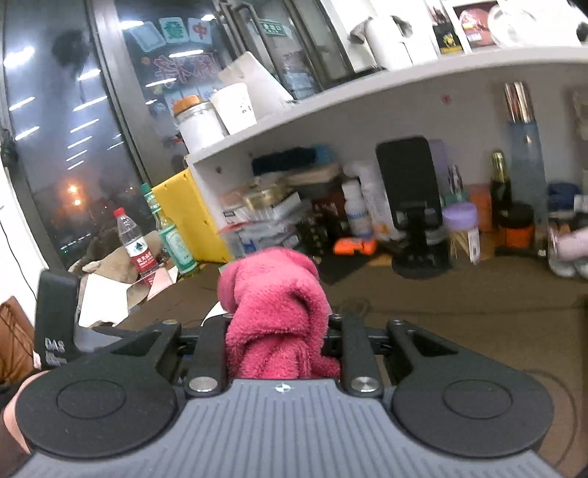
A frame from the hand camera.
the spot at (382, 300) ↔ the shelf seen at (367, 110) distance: 31.1cm.
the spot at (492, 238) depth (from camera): 30.9cm.
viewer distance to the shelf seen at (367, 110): 41.5cm.
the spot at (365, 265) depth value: 39.6cm.
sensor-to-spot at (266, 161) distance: 56.4cm.
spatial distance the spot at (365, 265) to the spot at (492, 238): 19.9cm.
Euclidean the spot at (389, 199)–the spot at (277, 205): 19.2cm.
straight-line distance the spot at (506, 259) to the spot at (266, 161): 47.7cm.
